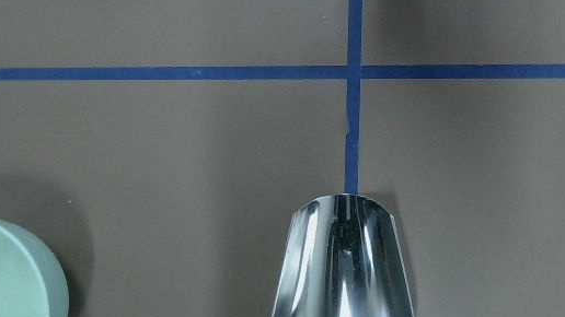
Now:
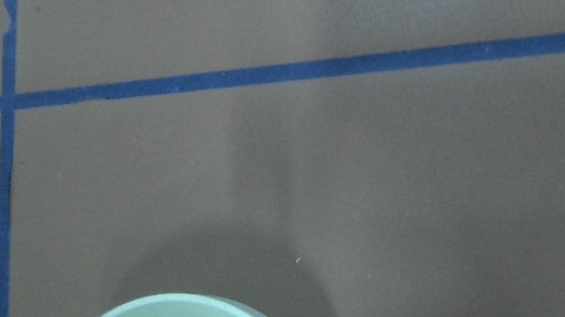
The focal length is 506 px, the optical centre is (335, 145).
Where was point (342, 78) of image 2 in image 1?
[107, 82]
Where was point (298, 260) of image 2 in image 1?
[69, 202]
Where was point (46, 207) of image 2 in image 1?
out of view
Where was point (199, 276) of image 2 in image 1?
[6, 208]
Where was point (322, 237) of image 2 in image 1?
[85, 188]
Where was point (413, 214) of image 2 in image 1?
[143, 177]
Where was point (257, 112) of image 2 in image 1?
[50, 100]
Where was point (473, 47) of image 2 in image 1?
[190, 71]
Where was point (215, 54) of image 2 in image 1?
[25, 57]
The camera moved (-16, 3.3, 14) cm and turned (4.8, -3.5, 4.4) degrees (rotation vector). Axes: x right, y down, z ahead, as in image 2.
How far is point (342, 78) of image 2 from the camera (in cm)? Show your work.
Match in image 1: (107, 82)
Lens distortion: small
Without the rotation = (107, 82) rotated by (-4.8, 3.5, -4.4) degrees = (142, 142)
Shift in x = 142 − 342 = -200 px
Pixels from centre = 142 − 335 = -193 px
Depth = (focal length × move right − pixels from centre × move ahead) ÷ shift = (506 × (-16) − (-193) × 14) ÷ (-200) = (-8096 − (-2702)) ÷ (-200) = -5394 ÷ (-200) = 27.0 cm
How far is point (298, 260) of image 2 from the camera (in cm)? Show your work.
Match in image 1: (69, 202)
Lens distortion: small
Without the rotation = (69, 202) rotated by (-4.8, 3.5, -4.4) degrees = (110, 262)
Shift in x = 110 − 298 = -188 px
Pixels from centre = 110 − 335 = -225 px
Depth = (focal length × move right − pixels from centre × move ahead) ÷ shift = (506 × (-16) − (-225) × 14) ÷ (-188) = (-8096 − (-3150)) ÷ (-188) = -4946 ÷ (-188) = 26.3 cm
